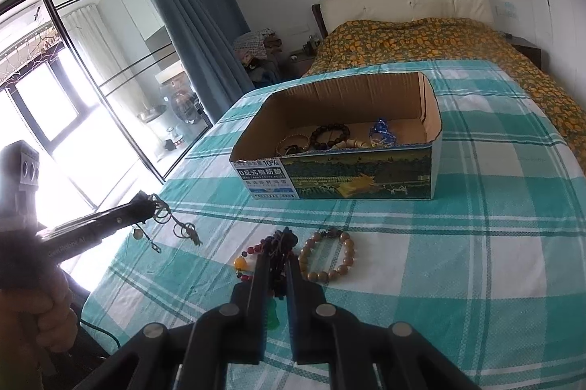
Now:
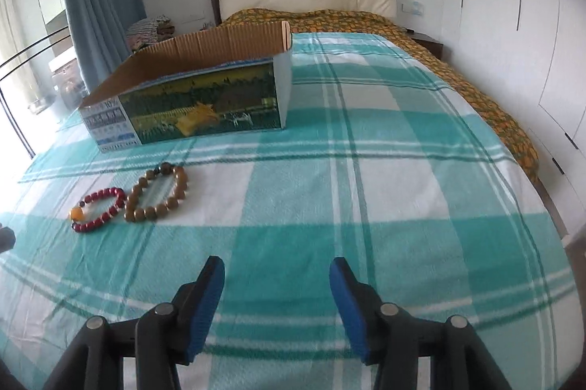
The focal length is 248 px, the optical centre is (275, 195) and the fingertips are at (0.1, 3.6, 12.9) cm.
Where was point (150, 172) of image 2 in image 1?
[317, 234]
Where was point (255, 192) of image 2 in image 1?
[411, 265]
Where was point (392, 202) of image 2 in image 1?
[510, 279]
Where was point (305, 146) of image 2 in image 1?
[450, 220]
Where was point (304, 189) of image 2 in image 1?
[450, 265]
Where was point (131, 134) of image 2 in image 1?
[289, 189]
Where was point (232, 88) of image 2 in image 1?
[394, 165]
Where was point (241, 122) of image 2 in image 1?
[397, 192]
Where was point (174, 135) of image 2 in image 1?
[333, 195]
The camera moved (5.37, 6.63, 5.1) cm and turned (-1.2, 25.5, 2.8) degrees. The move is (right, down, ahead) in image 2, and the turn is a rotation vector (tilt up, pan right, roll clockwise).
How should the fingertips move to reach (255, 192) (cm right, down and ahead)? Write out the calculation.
Same point in image 1: (411, 265)
Lens distortion: too large to triangulate
Depth by eye ≈ 21.3 cm
Right of the camera = (x − centre x) × depth / focal length = (255 − 275) × 21.3 / 248 = -1.7 cm
Down from the camera = (y − centre y) × depth / focal length = (192 − 195) × 21.3 / 248 = -0.3 cm
From the fingertips = (right, down, depth) − fingertips = (-1.7, -0.3, 21.3) − (0.1, 3.6, 12.9) = (-1.8, -3.9, 8.4) cm
Would closing now pinch that exact spot? no
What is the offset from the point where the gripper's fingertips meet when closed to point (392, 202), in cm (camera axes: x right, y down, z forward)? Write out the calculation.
Same point in image 1: (510, 279)
Lens distortion: too large to triangulate
Depth by eye ≈ 18.9 cm
Right of the camera ≈ 9.7 cm
Down from the camera ≈ 0.5 cm
From the fingertips = (right, down, depth) − fingertips = (9.7, 0.5, 18.9) − (0.1, 3.6, 12.9) = (9.6, -3.1, 6.0) cm
Would closing now pinch that exact spot? no
